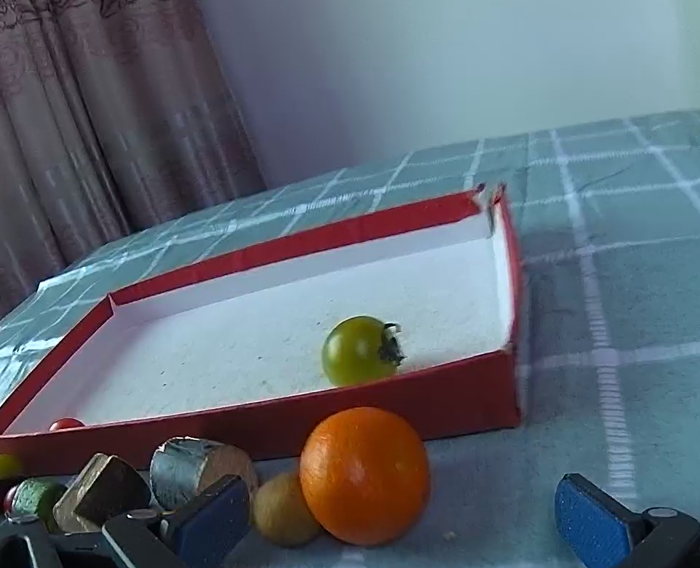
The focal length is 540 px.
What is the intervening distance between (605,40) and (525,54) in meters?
0.169

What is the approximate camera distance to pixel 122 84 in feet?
3.659

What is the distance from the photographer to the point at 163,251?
2.081 feet

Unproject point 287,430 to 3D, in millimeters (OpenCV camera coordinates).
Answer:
(-25, 57, 207)

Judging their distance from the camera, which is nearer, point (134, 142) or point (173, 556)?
point (173, 556)

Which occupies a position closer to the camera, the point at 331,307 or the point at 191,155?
the point at 331,307

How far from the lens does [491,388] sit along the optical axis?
0.608 ft

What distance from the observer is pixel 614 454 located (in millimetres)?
162

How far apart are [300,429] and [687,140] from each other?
464 millimetres

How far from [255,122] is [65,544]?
4.792ft

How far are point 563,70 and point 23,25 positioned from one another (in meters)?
1.107

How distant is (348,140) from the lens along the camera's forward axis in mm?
1324

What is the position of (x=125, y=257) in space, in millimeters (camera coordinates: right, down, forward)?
(-295, -41, 675)

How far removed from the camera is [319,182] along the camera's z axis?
0.689 metres

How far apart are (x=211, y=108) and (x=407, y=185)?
1.061 meters

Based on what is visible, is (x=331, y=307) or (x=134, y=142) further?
(x=134, y=142)

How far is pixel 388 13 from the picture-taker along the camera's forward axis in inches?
43.50

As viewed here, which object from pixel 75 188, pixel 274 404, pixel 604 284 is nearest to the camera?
pixel 274 404

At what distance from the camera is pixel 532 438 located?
0.601 ft

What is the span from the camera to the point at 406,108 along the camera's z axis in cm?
120.5

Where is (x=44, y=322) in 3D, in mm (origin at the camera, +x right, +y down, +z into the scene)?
(-365, 35, 574)

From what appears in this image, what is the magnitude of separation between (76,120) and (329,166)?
2.115ft

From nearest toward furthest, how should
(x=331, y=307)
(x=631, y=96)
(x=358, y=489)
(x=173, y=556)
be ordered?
(x=173, y=556), (x=358, y=489), (x=331, y=307), (x=631, y=96)
